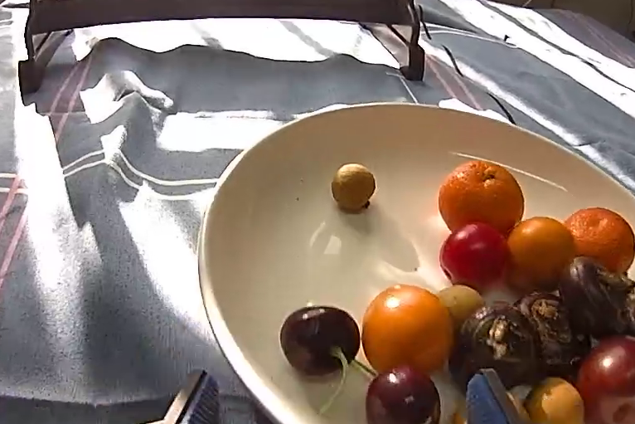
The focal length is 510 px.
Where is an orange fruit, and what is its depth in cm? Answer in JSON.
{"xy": [408, 327], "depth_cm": 18.1}
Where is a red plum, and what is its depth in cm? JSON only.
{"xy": [621, 386], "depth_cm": 16.9}
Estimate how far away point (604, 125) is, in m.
0.44
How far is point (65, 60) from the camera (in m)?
0.38
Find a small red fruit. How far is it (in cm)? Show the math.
Location: (472, 253)
Edges: (442, 246), (508, 265)
Size in the image = √((508 − 442)² + (265 − 246)²) = 69 px
Physical size ≈ 3.2 cm
Depth = focal length × physical size / size in the image = 510 × 3.2 / 69 = 23.7 cm
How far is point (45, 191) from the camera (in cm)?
25.3
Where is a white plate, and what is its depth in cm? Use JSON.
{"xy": [264, 173], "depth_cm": 24.8}
